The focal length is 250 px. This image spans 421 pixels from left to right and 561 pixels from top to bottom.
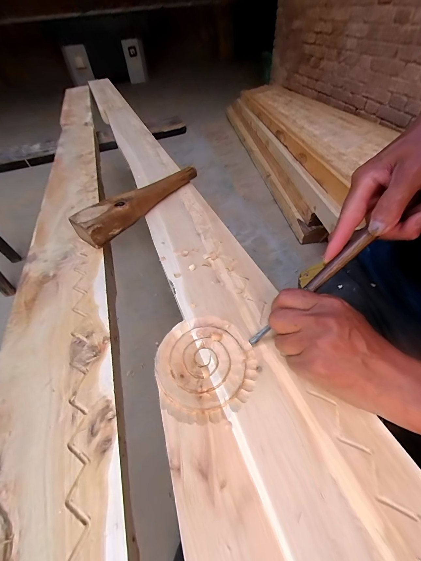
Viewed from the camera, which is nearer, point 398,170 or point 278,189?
point 398,170

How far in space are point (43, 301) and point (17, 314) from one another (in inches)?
1.37

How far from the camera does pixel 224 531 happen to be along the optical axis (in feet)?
0.639

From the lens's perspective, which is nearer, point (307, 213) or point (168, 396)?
point (168, 396)

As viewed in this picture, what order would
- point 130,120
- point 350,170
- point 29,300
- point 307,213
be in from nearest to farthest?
1. point 29,300
2. point 130,120
3. point 350,170
4. point 307,213

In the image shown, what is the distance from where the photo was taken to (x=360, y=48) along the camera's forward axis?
5.464ft

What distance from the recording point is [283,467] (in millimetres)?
219

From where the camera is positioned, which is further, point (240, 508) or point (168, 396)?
point (168, 396)

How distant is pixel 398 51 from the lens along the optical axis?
139.7 cm

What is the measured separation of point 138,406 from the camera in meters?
0.866

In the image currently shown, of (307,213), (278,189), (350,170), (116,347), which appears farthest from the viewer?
(278,189)

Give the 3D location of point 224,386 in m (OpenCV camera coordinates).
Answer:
(0.015, 0.112, 0.268)

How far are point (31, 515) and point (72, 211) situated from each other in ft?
1.607

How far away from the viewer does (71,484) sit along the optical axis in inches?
8.60

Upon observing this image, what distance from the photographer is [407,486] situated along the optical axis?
0.671ft

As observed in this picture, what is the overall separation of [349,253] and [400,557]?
24.1cm

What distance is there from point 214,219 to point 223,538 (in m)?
0.410

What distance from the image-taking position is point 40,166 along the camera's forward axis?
91.6 centimetres

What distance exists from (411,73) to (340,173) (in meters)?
0.846

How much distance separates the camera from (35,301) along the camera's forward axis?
363 mm

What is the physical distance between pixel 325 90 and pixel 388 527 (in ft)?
8.792

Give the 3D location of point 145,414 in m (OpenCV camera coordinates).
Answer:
(-0.221, 0.457, 0.861)

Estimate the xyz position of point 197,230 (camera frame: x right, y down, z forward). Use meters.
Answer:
(-0.022, -0.088, 0.444)
